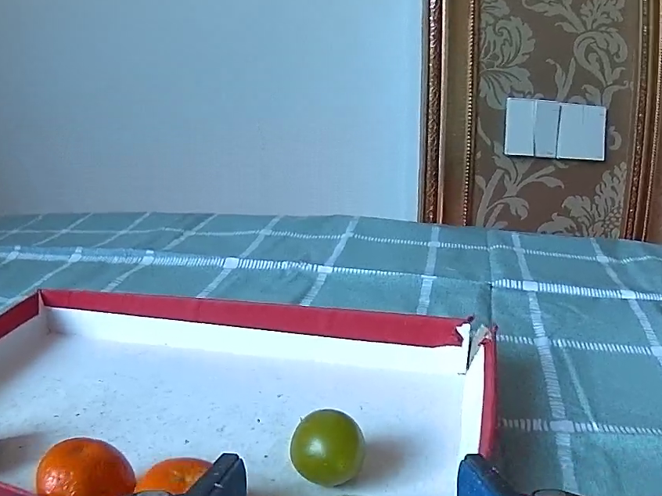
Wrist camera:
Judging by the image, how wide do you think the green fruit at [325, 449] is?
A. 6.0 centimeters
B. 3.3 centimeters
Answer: B
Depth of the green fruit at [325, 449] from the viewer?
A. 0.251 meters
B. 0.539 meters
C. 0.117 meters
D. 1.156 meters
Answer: A
